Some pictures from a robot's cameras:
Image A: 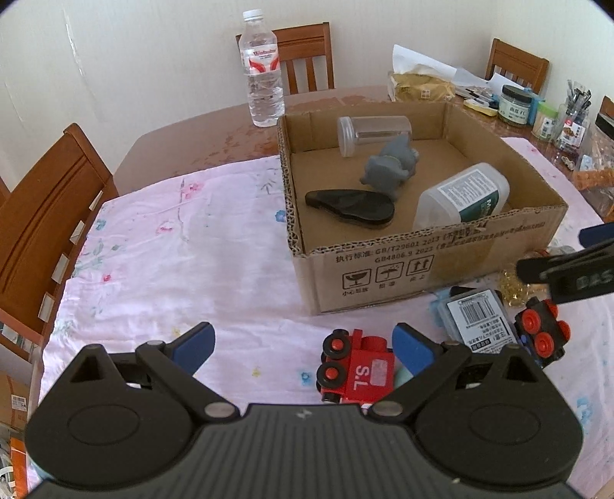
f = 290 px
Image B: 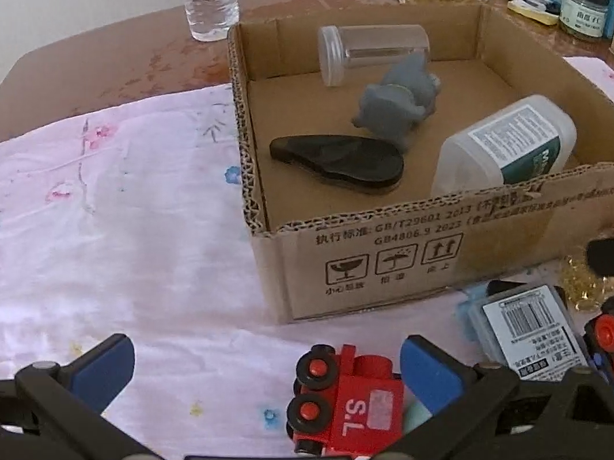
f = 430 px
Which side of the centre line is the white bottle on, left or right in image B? Right
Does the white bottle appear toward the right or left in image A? Right
